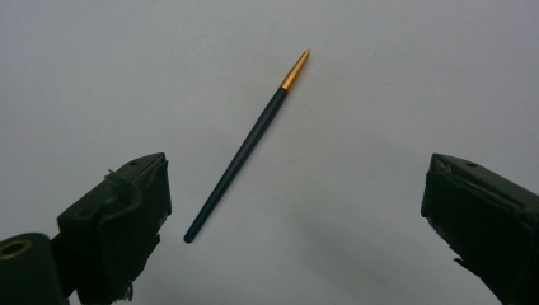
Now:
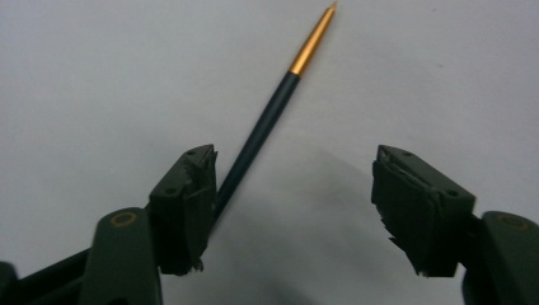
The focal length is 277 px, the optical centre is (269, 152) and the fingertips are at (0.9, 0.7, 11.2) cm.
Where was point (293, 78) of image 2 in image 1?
[282, 92]
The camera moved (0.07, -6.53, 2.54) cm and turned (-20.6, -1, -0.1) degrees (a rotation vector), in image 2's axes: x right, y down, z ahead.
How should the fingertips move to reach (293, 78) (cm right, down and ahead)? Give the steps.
In image 1: (282, 92)
Lens distortion: small
With the camera's turn undone = (282, 92) rotated by (20.6, 1, 0.1) degrees = (290, -27)
Shift in y = -27 - 78 = -105 px
Pixels from centre = -27 - 152 = -179 px
Depth = (focal length × move down - pixels from centre × move ahead) / shift = (277 × (-6.53) - (-179) × 2.54) / (-105) = (-1808.81 - (-454.66)) / (-105) = -1354.15 / (-105) = 12.9 cm
Right of the camera = (x - centre x) × depth / focal length = (293 - 269) × 12.9 / 277 = 1.1 cm
Down from the camera = (y - centre y) × depth / focal length = (78 - 152) × 12.9 / 277 = -3.4 cm
From the fingertips = (right, down, depth) - fingertips = (1.1, -3.4, 12.9) - (0.9, 0.7, 11.2) = (0.2, -4.1, 1.7) cm
Would closing now pinch that exact spot? no
